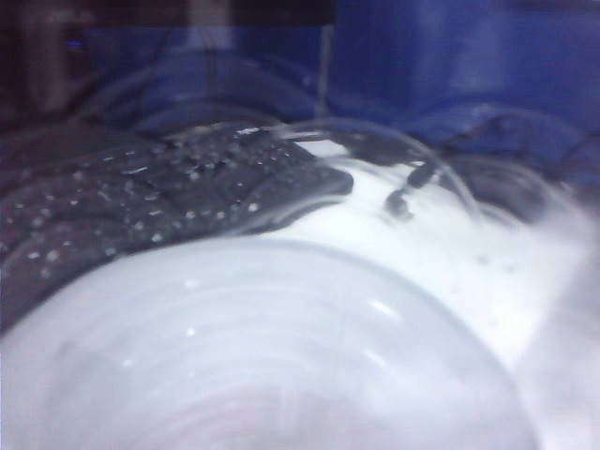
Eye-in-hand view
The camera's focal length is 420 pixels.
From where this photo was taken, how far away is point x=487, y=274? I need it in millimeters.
The depth is 308 mm.
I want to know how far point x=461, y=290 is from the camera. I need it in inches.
11.3 in, roughly.
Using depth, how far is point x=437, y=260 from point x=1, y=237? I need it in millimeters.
Around 281 mm.
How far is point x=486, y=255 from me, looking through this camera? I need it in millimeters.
It's roughly 330 mm from the lens.
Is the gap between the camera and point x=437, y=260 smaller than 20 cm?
No
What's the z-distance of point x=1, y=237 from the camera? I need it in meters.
It's about 0.243 m away.
